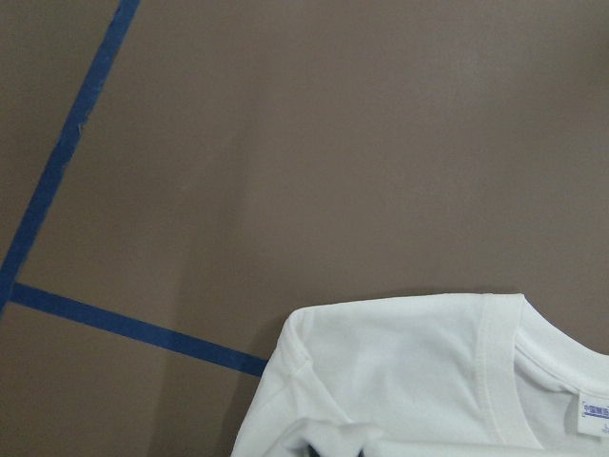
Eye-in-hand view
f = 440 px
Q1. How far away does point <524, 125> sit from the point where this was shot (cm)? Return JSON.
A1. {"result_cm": 29.4}

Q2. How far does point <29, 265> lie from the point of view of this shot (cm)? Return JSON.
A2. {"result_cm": 22.4}

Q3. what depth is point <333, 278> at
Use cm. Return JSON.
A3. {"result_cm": 25.7}

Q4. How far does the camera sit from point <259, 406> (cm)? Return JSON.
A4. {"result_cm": 22.9}

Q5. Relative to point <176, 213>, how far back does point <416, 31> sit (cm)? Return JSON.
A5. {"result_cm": 4.2}

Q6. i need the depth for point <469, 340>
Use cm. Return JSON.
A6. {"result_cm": 26.1}

